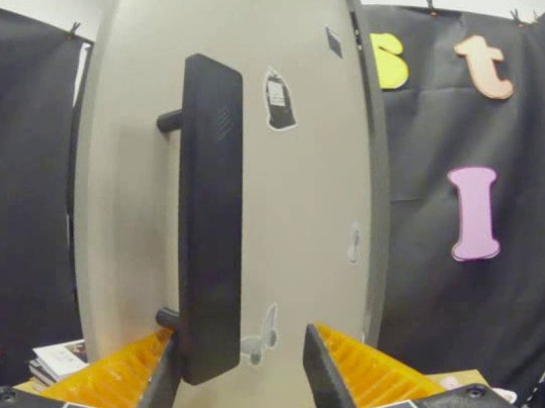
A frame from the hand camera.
(1) Estimate the camera's range to point <431, 39>. Roughly is fine. Spell it out.
Solution: eighty-five centimetres
(2) Distance between point <69, 323> and point <428, 309> please
Roughly is fine. Spell it out.
Solution: one hundred four centimetres
(3) I'm trying to figure out if point <406, 155> or point <279, 66> is closer to the camera. Which?
Solution: point <279, 66>
(4) Can you tell me whether point <428, 309> or point <261, 257> is closer to the camera?
Solution: point <261, 257>
